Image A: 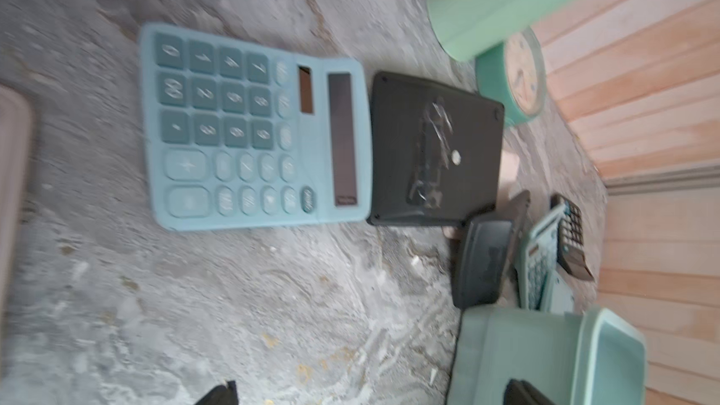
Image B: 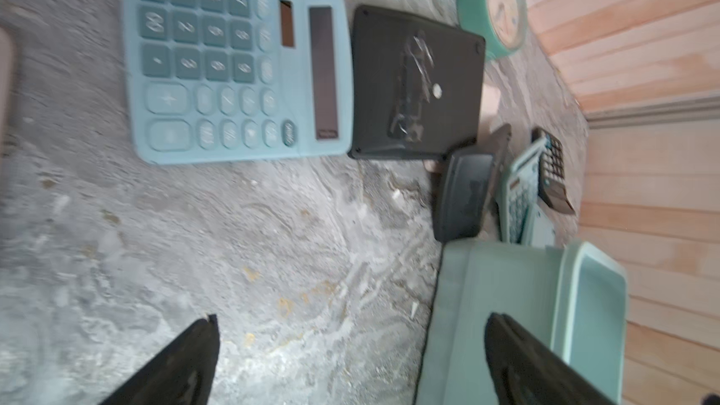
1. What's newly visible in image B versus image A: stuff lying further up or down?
down
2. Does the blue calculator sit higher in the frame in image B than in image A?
yes
